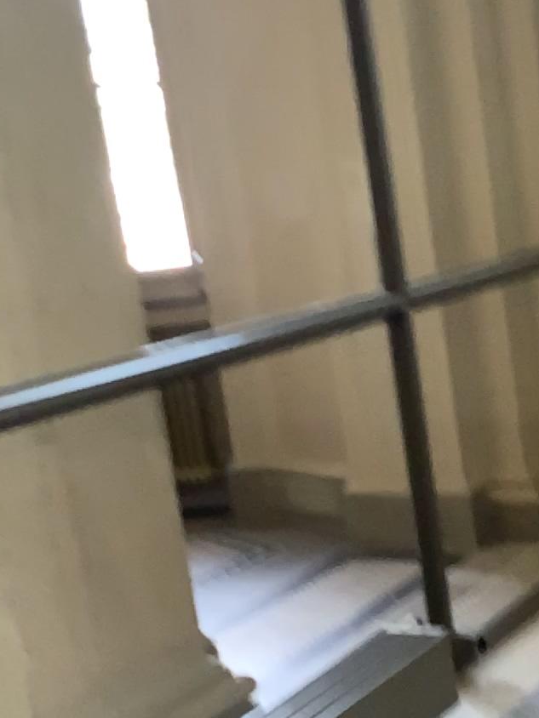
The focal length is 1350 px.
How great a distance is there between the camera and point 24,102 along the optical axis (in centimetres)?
327

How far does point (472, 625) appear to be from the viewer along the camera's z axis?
4.26m

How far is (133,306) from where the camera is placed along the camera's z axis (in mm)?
3574

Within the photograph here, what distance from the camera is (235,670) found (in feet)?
13.9

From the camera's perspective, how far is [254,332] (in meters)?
3.33

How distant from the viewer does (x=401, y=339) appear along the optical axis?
3848 mm

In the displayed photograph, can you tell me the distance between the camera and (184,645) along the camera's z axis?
142 inches

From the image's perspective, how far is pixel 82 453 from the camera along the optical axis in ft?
11.0
